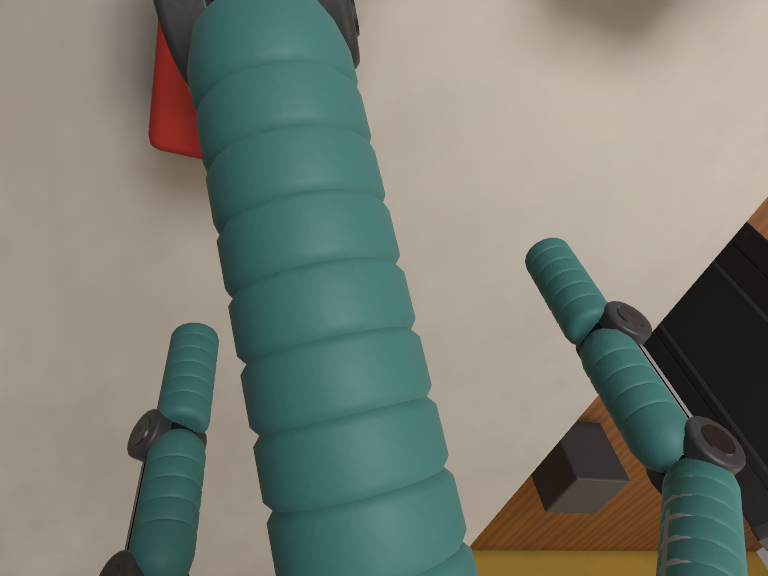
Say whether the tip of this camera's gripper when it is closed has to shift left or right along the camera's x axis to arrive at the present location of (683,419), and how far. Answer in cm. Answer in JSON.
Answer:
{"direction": "right", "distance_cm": 8.3}

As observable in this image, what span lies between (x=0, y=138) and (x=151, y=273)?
13.9cm

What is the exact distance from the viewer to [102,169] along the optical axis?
15.72 inches

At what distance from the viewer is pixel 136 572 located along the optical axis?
13.3cm

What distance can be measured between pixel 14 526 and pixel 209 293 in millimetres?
437

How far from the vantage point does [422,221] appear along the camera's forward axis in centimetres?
46.9

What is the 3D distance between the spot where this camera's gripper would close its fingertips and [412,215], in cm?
29.4

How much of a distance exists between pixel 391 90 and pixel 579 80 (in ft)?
0.448

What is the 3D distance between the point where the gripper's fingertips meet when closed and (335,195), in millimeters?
129

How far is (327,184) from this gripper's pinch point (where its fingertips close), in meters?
0.129

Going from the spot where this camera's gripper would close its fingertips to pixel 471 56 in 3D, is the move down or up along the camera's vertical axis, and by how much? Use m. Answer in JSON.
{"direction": "up", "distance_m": 0.133}

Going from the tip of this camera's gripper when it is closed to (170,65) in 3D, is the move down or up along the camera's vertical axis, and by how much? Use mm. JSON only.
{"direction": "up", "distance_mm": 98}

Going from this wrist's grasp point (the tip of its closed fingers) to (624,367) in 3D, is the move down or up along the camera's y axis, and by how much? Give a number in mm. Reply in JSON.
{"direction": "down", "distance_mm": 45}

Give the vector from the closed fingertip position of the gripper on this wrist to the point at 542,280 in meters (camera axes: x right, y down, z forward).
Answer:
(0.062, 0.021, 0.010)

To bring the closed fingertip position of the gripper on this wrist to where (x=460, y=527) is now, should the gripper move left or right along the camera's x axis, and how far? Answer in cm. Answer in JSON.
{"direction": "right", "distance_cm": 1.7}

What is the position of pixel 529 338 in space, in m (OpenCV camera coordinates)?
(0.150, 0.052, 0.586)

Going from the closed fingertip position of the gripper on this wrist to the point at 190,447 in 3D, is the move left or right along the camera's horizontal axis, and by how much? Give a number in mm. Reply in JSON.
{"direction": "left", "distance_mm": 43}

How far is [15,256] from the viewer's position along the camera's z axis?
434mm

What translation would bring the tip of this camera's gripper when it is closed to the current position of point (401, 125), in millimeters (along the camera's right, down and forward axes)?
(24, -93, 237)

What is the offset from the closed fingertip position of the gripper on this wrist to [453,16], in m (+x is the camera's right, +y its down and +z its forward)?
(0.056, -0.151, 0.193)
